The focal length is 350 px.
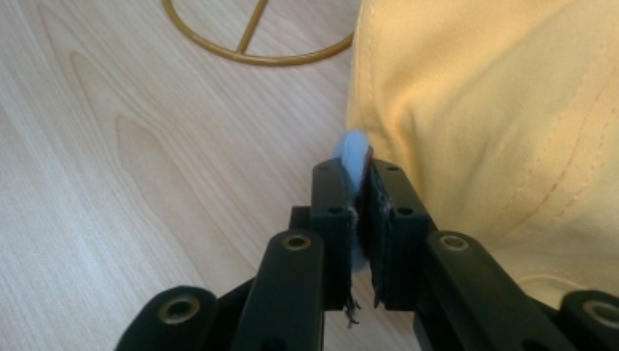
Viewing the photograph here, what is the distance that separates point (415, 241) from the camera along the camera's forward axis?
77mm

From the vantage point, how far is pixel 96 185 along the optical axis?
18.7 cm

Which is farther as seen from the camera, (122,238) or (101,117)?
(101,117)

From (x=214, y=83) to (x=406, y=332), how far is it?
0.180m

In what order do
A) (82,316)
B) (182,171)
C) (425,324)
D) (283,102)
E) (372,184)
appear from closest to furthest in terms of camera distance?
1. (425,324)
2. (372,184)
3. (82,316)
4. (182,171)
5. (283,102)

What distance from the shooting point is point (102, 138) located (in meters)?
0.199

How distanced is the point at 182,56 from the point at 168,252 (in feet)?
0.420

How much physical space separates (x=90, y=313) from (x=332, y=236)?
14.3 cm

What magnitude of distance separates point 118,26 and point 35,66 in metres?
0.055

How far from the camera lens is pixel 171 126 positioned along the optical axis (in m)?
0.205

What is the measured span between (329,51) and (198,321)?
21.3 centimetres

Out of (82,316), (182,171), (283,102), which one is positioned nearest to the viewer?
(82,316)

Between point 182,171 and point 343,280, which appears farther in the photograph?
point 182,171

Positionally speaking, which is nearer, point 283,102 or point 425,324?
point 425,324

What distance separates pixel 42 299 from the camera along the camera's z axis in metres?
0.163

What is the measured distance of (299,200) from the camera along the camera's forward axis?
0.630 ft

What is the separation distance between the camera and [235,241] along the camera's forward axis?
0.180 metres

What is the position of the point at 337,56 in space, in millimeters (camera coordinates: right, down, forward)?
(19, -82, 239)

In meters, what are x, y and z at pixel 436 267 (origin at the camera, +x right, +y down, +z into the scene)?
(0.025, 0.018, 0.066)

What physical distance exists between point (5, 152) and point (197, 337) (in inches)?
8.08

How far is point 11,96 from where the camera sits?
20.6cm

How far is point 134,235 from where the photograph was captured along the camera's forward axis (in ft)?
0.583

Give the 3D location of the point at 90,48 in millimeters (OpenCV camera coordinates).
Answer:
(-140, -81, 225)
